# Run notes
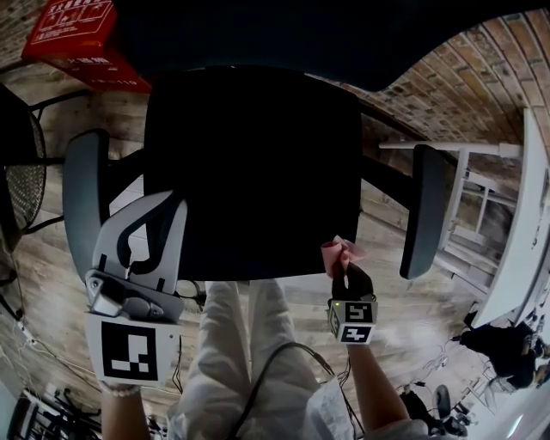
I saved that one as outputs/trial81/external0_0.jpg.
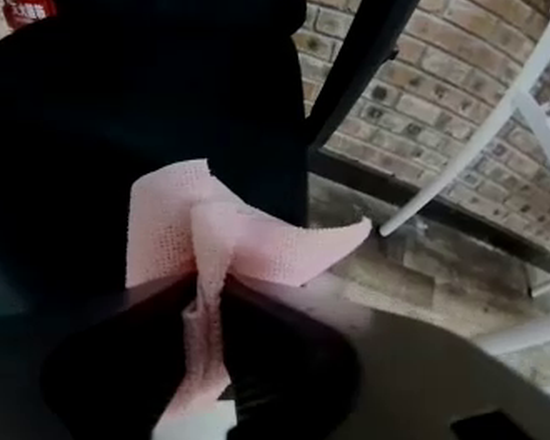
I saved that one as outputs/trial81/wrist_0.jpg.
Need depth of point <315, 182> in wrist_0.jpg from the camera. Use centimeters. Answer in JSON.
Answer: {"answer_cm": 79.2}
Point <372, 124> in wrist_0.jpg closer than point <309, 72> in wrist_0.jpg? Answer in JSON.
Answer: {"answer": false}
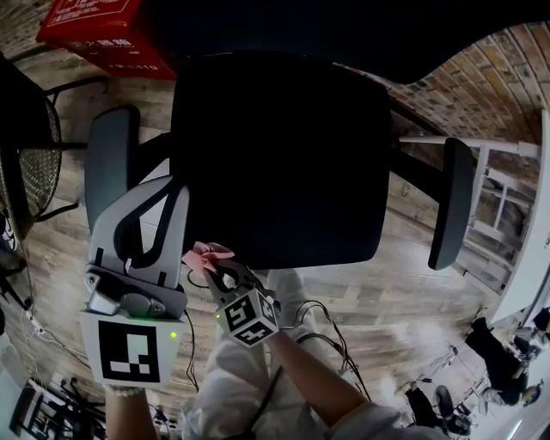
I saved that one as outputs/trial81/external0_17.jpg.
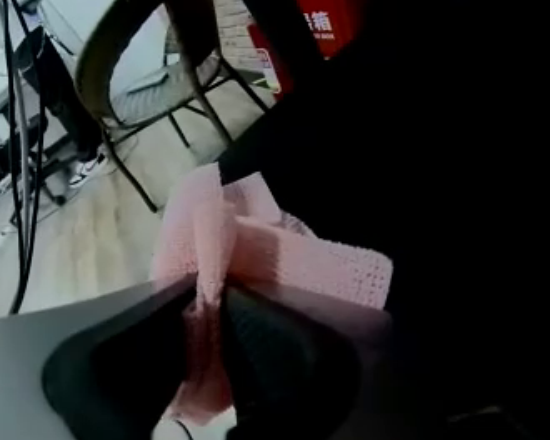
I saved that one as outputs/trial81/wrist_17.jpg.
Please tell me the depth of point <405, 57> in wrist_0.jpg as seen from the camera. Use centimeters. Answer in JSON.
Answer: {"answer_cm": 44.5}
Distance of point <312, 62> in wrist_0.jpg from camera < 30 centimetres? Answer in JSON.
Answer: {"answer": false}
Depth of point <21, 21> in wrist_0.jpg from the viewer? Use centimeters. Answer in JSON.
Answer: {"answer_cm": 31.2}
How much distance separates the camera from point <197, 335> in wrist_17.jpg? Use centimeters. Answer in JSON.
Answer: {"answer_cm": 11.0}
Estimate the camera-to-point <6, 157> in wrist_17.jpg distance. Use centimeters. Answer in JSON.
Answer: {"answer_cm": 88.3}
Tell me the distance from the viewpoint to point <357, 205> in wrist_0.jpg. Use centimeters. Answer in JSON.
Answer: {"answer_cm": 79.8}
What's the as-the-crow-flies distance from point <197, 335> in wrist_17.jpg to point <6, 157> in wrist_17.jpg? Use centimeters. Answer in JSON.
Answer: {"answer_cm": 169.1}
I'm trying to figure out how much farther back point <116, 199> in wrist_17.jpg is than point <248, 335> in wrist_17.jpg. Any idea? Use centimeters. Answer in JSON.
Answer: {"answer_cm": 85.9}
